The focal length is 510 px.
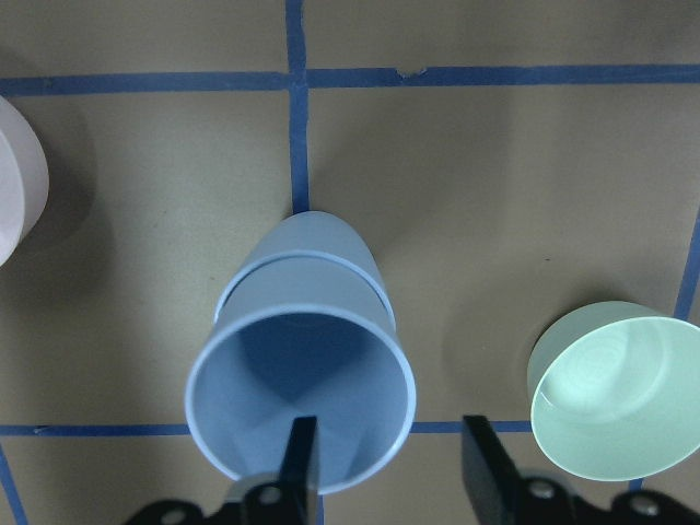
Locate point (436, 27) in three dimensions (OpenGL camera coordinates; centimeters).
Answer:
(4.5, 12.4, -26.8)

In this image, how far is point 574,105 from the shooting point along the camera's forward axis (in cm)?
28.2

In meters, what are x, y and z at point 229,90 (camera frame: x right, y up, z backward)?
(-0.068, 0.095, -0.280)

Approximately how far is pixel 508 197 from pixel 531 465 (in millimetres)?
208

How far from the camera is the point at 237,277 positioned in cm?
21.1

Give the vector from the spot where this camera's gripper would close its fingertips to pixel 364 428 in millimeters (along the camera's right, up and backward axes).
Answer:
(-7, -7, -39)

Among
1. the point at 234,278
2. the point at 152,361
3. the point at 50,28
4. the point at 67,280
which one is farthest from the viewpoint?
the point at 152,361

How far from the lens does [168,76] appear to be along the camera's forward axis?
0.909 feet

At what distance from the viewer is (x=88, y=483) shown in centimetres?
38.8

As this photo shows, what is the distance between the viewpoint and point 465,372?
347mm

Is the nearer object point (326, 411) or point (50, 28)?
point (326, 411)

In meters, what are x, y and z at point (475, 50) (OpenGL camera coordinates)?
(0.066, 0.113, -0.272)

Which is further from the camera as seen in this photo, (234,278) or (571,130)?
(571,130)

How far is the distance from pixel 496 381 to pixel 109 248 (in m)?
0.267

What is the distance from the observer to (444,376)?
1.143 ft

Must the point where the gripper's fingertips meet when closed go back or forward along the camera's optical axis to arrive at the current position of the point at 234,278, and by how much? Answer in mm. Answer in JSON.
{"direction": "forward", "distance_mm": 52}

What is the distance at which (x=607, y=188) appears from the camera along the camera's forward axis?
0.299m

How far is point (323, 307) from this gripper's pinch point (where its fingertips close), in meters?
0.048

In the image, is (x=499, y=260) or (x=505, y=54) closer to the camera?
(x=505, y=54)

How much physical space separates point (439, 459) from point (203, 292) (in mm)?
209

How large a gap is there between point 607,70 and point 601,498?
12.28 inches

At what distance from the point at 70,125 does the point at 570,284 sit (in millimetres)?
313

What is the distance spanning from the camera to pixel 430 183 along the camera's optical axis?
0.299m

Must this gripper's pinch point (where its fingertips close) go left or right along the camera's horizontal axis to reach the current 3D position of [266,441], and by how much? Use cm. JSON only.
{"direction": "left", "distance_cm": 4.6}

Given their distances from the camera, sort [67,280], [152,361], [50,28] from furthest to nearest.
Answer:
1. [152,361]
2. [67,280]
3. [50,28]

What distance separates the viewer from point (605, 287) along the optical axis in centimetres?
32.3

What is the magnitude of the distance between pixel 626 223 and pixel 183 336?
28.9 cm
